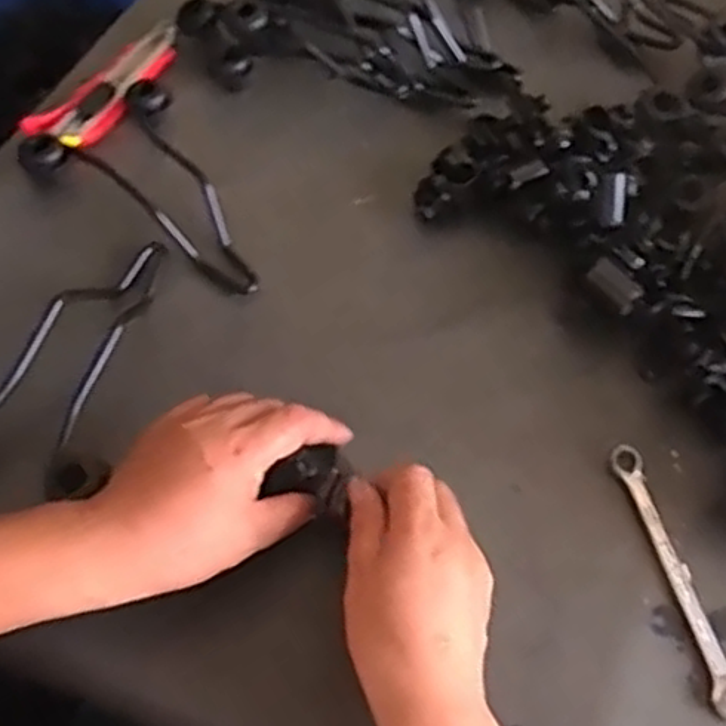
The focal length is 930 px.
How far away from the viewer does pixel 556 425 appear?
1.967ft

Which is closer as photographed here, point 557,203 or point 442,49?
point 557,203

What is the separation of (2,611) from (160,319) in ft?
0.742

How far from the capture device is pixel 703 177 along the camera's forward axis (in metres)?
0.665

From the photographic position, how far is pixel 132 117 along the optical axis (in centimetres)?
72.1

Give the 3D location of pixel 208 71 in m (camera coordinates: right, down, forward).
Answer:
(-0.122, -0.231, 0.742)

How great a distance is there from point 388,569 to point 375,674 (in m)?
0.051

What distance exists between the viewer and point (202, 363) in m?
0.621

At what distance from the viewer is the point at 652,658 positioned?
52.0cm

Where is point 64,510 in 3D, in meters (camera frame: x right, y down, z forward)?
(-0.152, 0.075, 0.490)

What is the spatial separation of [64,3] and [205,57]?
0.936 m

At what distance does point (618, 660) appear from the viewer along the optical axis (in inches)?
20.44

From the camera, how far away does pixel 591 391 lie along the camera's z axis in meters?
0.614

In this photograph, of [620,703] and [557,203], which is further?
[557,203]

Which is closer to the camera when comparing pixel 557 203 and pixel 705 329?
pixel 705 329

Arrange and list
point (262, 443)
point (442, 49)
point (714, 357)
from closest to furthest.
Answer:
point (262, 443) < point (714, 357) < point (442, 49)

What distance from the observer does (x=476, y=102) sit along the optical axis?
28.42 inches

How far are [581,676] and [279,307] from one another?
313mm

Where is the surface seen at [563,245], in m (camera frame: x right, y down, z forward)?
(0.145, -0.085, 0.662)

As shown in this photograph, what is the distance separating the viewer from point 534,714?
505mm

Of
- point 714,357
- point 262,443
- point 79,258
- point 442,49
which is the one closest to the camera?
point 262,443

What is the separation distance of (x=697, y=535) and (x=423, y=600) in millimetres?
204

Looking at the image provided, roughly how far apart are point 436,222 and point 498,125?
10.7 cm
